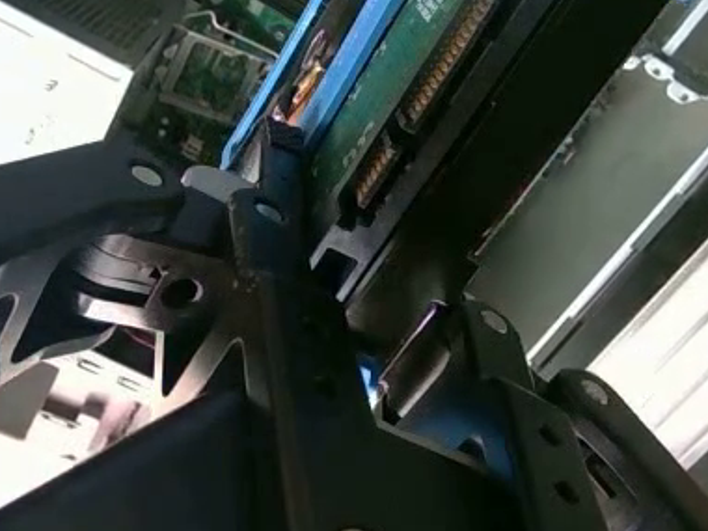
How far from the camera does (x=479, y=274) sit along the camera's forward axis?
51.6 centimetres

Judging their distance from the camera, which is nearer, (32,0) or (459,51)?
(459,51)

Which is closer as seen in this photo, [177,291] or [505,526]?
[505,526]

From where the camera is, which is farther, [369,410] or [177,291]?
[177,291]

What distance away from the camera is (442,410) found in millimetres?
114

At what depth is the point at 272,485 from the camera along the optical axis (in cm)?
7.0

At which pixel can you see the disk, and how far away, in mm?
(431,36), 126 mm

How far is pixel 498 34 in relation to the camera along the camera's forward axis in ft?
0.372

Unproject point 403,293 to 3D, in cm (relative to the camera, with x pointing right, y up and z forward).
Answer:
(0.9, -0.5, 13.3)

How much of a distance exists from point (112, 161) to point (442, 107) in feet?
0.171

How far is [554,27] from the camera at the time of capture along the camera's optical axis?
11.2 centimetres

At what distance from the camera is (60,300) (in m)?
0.101

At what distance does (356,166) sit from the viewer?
0.426ft

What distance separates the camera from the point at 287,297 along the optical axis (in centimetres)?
9.3

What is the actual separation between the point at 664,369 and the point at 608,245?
0.262 m

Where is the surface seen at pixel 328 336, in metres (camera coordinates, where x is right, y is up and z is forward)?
(-0.003, -0.009, 0.090)

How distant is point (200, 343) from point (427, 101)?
53mm
